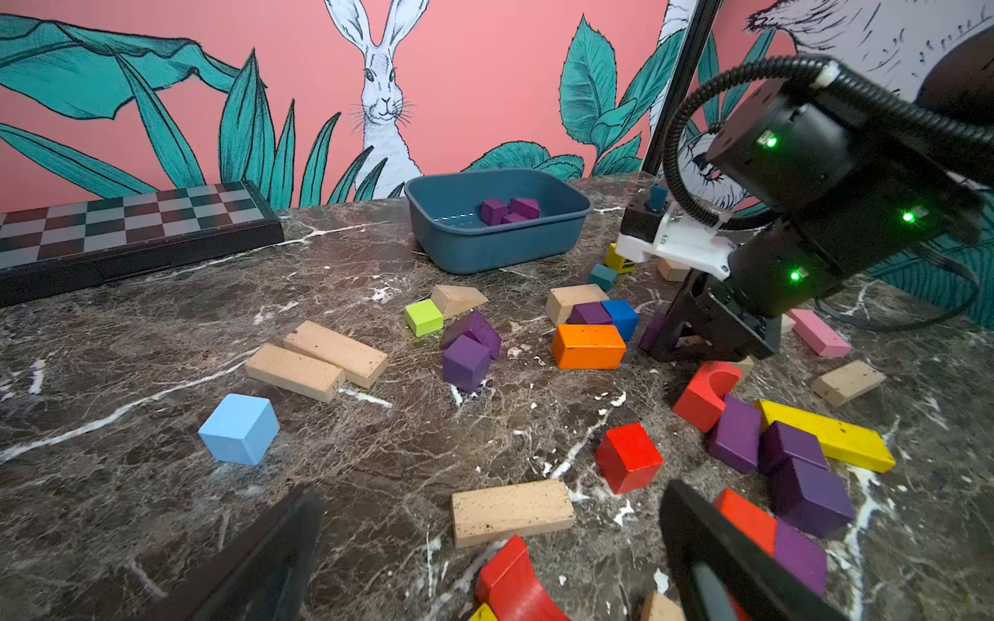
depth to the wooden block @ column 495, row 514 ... 21 cm.
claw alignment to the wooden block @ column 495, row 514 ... 0 cm right and 11 cm down.
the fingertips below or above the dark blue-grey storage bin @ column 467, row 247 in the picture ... Below.
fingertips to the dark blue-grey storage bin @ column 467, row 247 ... 33 cm.
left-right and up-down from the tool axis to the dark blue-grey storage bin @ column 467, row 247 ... 2 cm left and 4 cm down.
